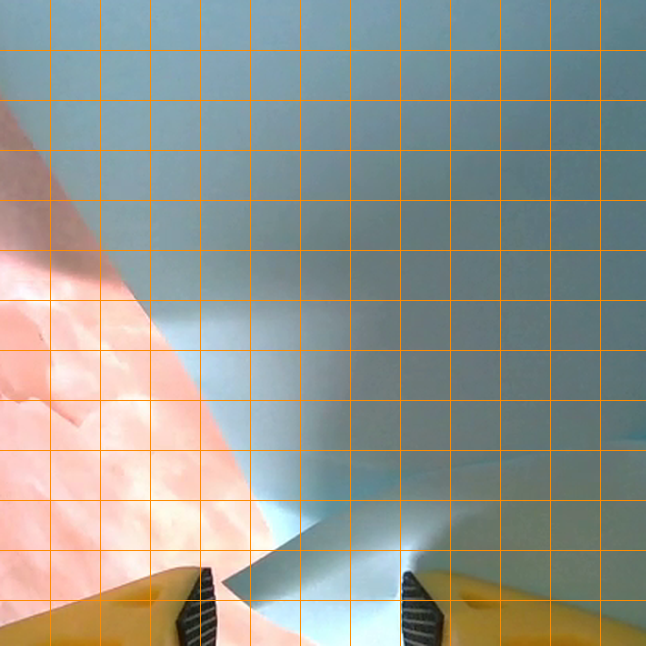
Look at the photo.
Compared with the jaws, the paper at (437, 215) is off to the right.
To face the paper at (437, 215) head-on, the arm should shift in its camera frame up.
